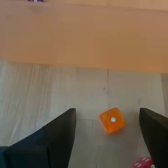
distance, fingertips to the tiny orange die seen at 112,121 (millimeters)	8
